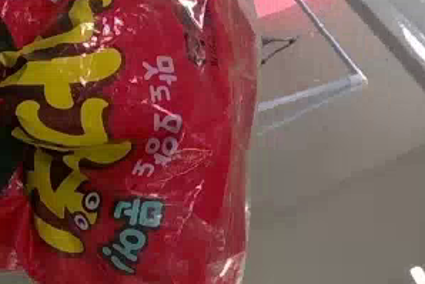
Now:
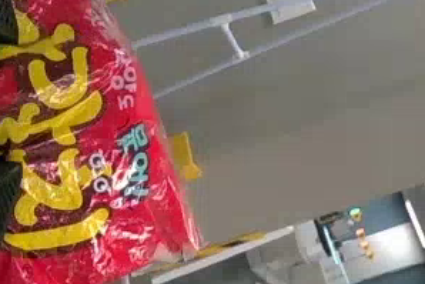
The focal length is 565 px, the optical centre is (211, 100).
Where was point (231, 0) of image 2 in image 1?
hidden
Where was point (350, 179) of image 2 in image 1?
out of view
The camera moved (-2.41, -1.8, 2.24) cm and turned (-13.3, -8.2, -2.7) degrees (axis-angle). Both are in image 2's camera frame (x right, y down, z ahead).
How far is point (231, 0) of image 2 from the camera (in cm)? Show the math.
In image 1: hidden, so can't triangulate
Depth by eye ≈ 162.6 cm
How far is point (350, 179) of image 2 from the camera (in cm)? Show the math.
In image 1: out of view, so can't triangulate
Depth by eye ≈ 177.3 cm
